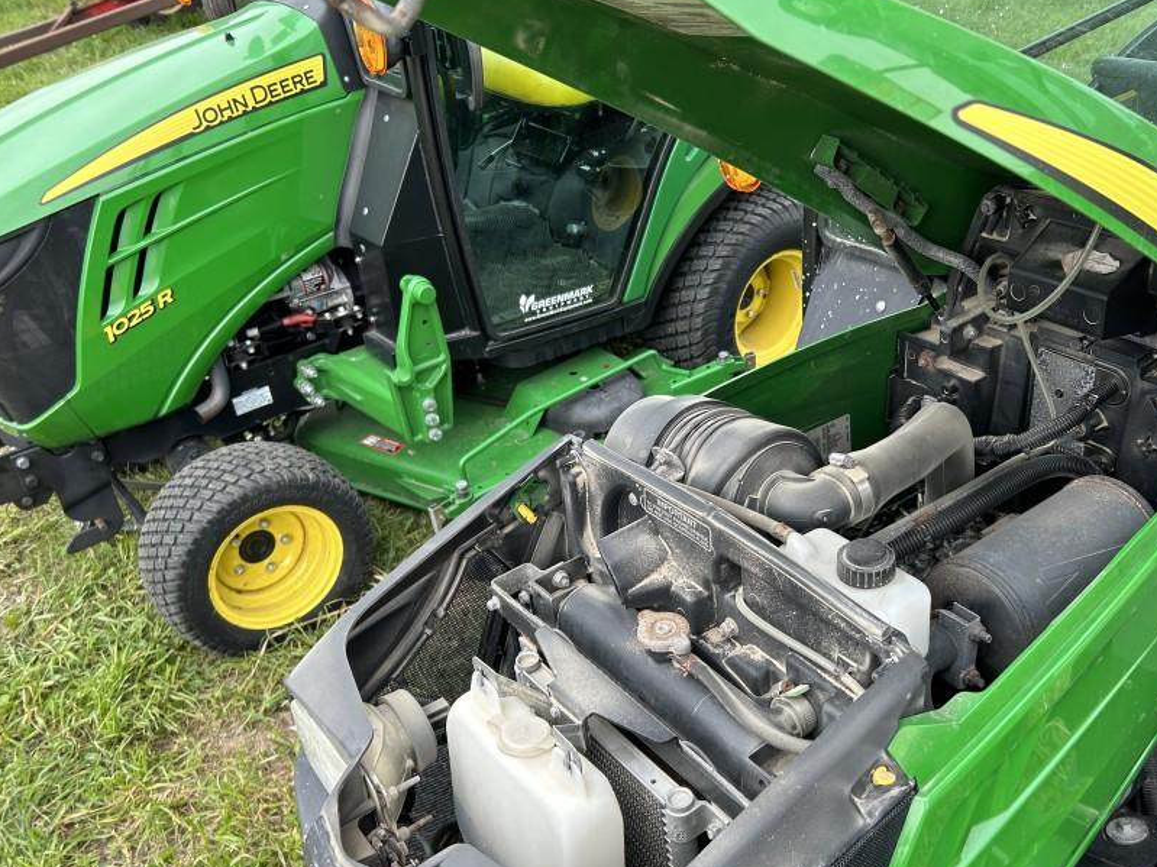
Find the true width of the yellow wheel rim near (275, 568). I need it in m. Just the number.
0.22
distance camera the yellow wheel rim near (275, 568)
I need it in m. Just the number.
3.19
